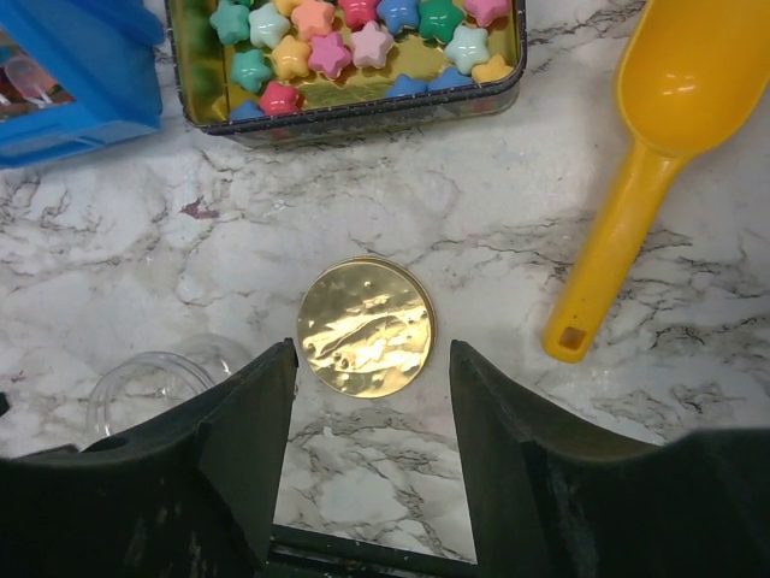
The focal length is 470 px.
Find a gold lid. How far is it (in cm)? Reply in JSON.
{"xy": [367, 316], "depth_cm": 27.5}
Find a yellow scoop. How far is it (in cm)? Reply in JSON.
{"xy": [693, 71], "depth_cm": 21.0}
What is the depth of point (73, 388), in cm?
34.2
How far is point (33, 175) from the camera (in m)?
0.33
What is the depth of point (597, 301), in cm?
23.0
